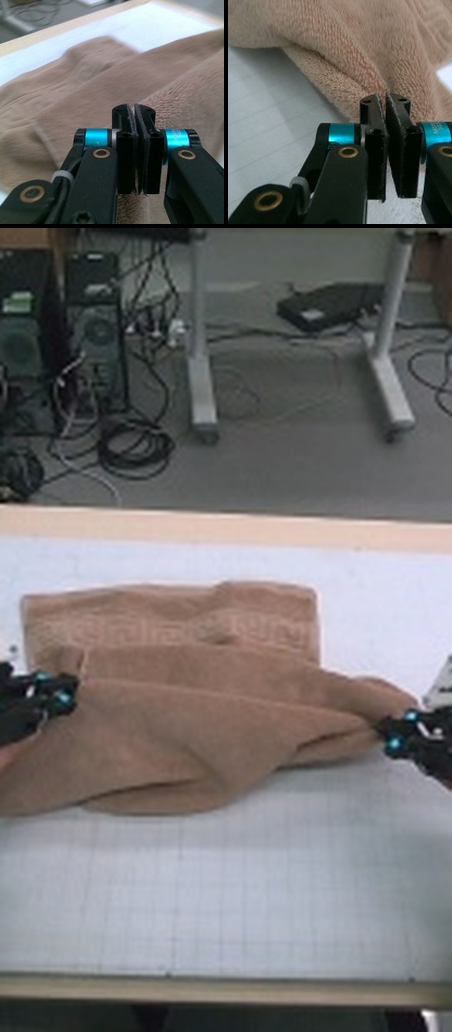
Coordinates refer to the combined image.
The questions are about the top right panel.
The camera is separated from the spot at (277, 40) by 18.1 centimeters.
When the spot at (321, 135) and the spot at (448, 9) are compared by distance to the camera, the closer is the spot at (321, 135).
Depth-wise, of the spot at (258, 10) and the spot at (448, 131), the nearer is the spot at (448, 131).
The Euclidean distance from the spot at (258, 10) to the spot at (321, 135) measures 13.4 centimeters.
